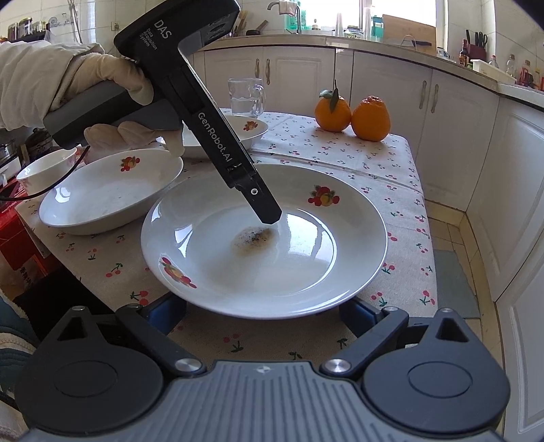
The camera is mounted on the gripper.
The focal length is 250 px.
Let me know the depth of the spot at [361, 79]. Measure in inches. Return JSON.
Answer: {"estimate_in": 37.7}
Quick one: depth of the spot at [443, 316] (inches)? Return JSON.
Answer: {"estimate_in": 2.8}
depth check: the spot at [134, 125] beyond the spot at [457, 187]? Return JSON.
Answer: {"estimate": false}
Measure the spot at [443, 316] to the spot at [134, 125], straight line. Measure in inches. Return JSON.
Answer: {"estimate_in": 8.2}
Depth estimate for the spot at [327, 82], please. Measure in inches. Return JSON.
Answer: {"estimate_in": 40.9}
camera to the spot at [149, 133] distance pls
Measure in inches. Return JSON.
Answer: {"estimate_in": 6.4}
